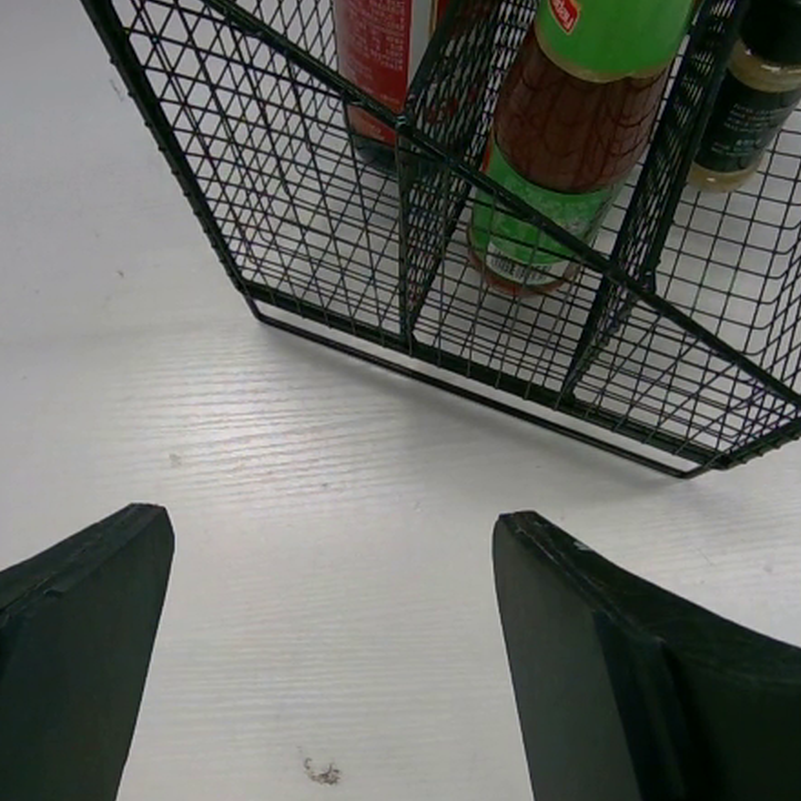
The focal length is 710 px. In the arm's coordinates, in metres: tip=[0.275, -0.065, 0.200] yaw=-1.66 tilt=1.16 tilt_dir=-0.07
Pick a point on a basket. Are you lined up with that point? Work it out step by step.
Basket: at (752, 257)
Where the gripper would land if it went straight down: (361, 586)
Gap right in the image ≈ 0.195 m
Gap up in the image ≈ 0.161 m
Image right, in the arm's axes = (cos(yaw), sin(yaw)) = (cos(-1.66), sin(-1.66)) = (-0.089, -0.996)
Image up, in the arm's axes = (-sin(yaw), cos(yaw)) = (0.996, -0.089)
Move = gap right · image right + gap up · image up = 0.195 · (-0.089, -0.996) + 0.161 · (0.996, -0.089) = (0.143, -0.209) m
Target = tip + move = (0.275, -0.065) + (0.143, -0.209) = (0.418, -0.274) m
Distance to move = √(0.143² + (-0.209)²) = 0.253 m
Lined up (within 0.02 m)? 0.253 ≥ 0.02, so no
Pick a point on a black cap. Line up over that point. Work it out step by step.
Black cap: at (789, 28)
Where the gripper would land if it went straight down: (361, 586)
Gap right in the image ≈ 0.150 m
Gap up in the image ≈ 0.177 m
Image right, in the arm's axes = (cos(yaw), sin(yaw)) = (cos(-1.66), sin(-1.66)) = (-0.089, -0.996)
Image up, in the arm's axes = (-sin(yaw), cos(yaw)) = (0.996, -0.089)
Move = gap right · image right + gap up · image up = 0.150 · (-0.089, -0.996) + 0.177 · (0.996, -0.089) = (0.163, -0.165) m
Target = tip + move = (0.275, -0.065) + (0.163, -0.165) = (0.438, -0.230) m
Distance to move = √(0.163² + (-0.165)²) = 0.232 m
Lined up to begin with (within 0.02 m)? 0.232 ≥ 0.02, so no
